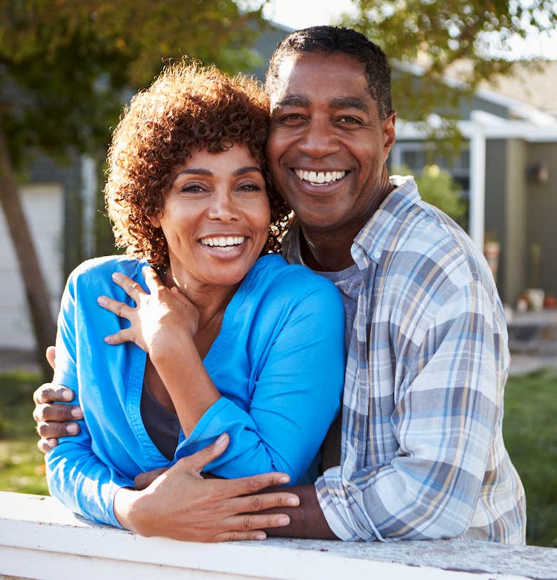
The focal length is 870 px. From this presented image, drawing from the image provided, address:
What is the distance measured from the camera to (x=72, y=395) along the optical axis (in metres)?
2.43

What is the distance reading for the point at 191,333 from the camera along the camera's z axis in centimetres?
224

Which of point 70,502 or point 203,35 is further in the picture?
point 203,35

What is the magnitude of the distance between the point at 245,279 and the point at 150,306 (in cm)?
27

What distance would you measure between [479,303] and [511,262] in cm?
1437

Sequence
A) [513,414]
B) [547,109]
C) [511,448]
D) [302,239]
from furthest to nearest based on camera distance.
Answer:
1. [547,109]
2. [513,414]
3. [511,448]
4. [302,239]

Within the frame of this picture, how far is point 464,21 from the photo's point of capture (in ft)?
18.6

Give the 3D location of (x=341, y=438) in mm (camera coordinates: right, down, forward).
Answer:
(171, 405, 2375)

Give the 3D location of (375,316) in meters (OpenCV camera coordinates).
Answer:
(0.25, 0.07, 2.22)

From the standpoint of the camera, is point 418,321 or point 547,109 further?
point 547,109

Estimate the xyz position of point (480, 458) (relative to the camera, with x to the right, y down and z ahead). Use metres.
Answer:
(0.48, 0.40, 2.05)

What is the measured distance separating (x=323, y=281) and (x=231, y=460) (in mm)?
539

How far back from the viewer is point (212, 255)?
2.30 m

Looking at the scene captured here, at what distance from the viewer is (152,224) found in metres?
2.49

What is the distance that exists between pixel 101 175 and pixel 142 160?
8.35 metres

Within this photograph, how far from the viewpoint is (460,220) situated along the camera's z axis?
14999 millimetres

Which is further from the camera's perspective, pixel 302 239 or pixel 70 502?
pixel 302 239

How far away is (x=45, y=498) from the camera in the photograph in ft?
7.69

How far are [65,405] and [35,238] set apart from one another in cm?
1078

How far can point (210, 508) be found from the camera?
6.53ft

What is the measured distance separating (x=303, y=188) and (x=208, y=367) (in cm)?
60

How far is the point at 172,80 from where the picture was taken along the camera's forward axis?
2473 mm

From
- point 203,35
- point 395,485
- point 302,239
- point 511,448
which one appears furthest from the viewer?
point 511,448
